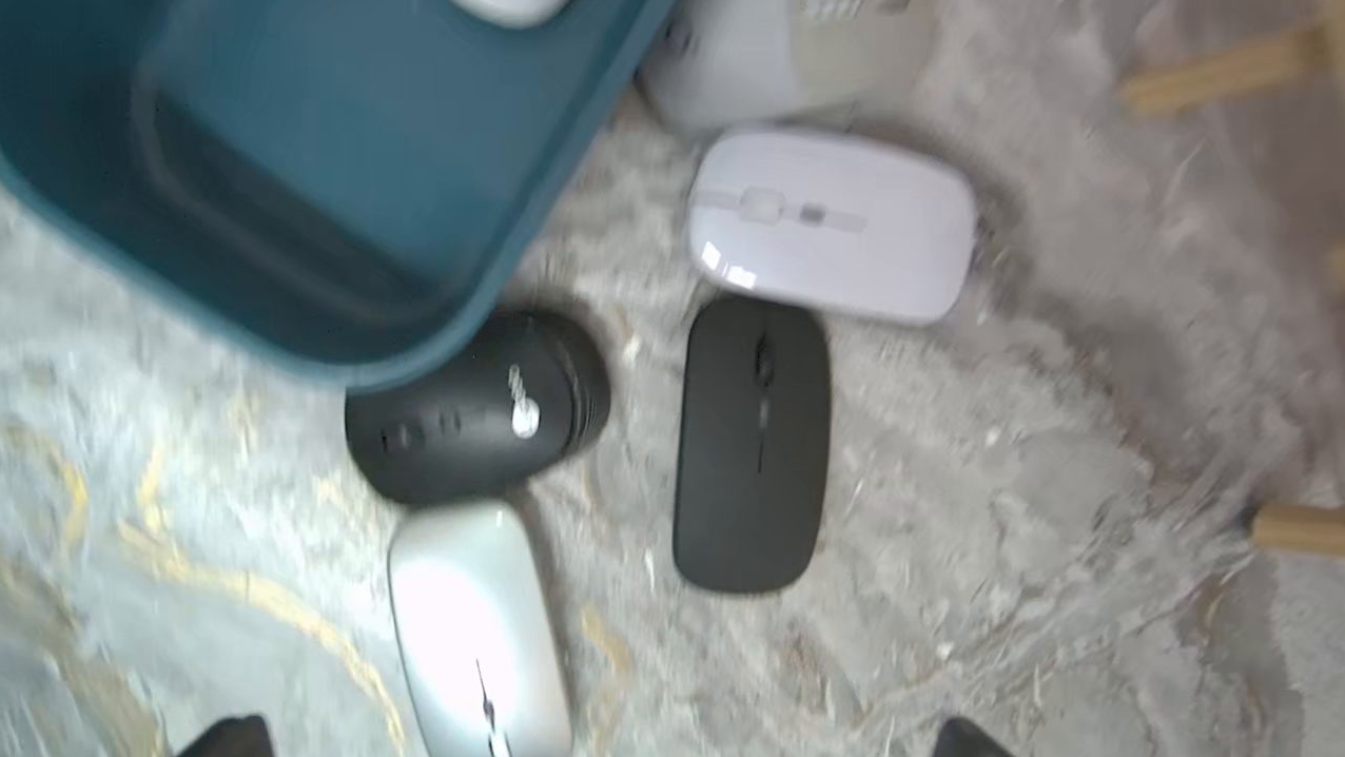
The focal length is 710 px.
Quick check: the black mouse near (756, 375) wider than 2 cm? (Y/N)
Y.
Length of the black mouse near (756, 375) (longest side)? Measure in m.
0.106 m.
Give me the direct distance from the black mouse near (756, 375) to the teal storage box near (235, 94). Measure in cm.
21.4 cm.
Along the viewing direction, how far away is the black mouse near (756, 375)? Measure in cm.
26.5 cm.
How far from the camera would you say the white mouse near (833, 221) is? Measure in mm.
259 mm.
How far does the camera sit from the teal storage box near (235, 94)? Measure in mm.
259 mm.
